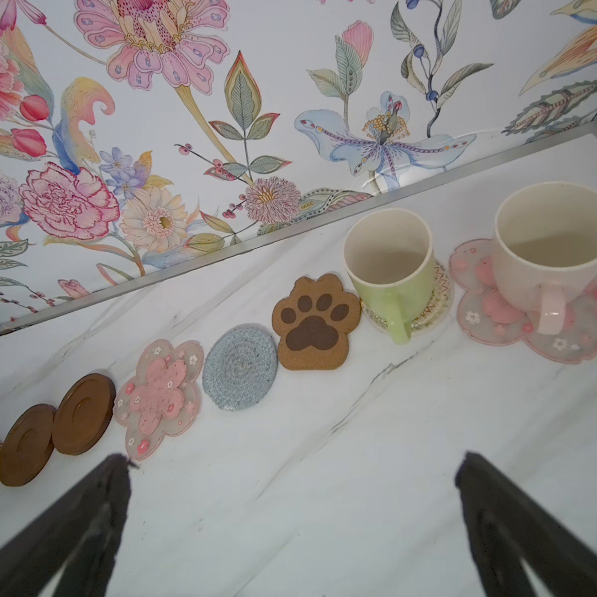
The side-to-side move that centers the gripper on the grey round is 6.0 cm left.
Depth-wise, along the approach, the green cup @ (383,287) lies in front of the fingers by 19.3 cm.
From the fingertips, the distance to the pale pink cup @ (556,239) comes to 33.8 cm.
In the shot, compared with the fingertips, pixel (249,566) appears lower.
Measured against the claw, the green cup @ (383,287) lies right.
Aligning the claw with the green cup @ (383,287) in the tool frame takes 8.4 cm right and 4.6 cm down.
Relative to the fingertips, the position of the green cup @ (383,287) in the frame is higher.
